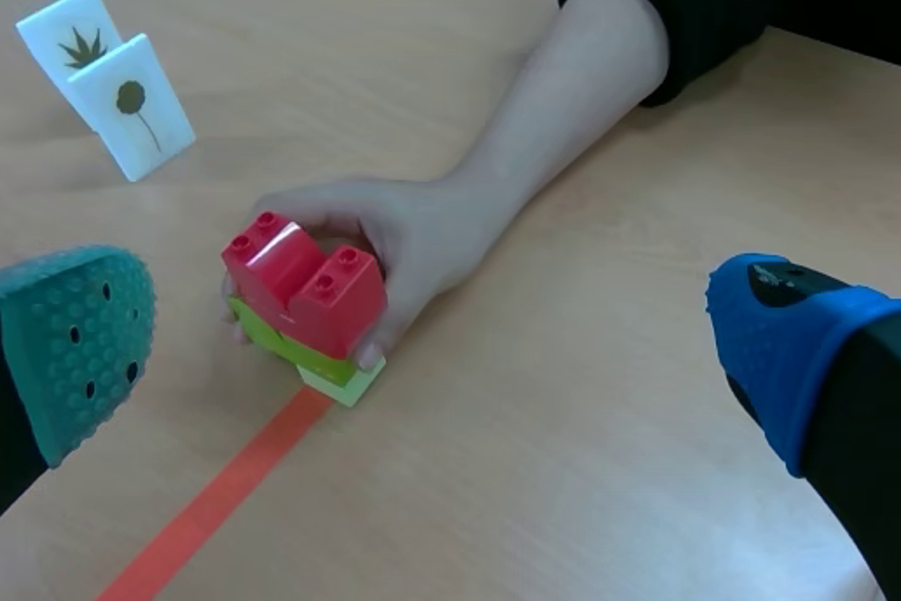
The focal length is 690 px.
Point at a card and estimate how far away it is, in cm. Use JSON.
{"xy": [123, 95], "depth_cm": 44.3}
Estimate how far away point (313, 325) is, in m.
0.32
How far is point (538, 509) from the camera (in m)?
0.33
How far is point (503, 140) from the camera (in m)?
0.42
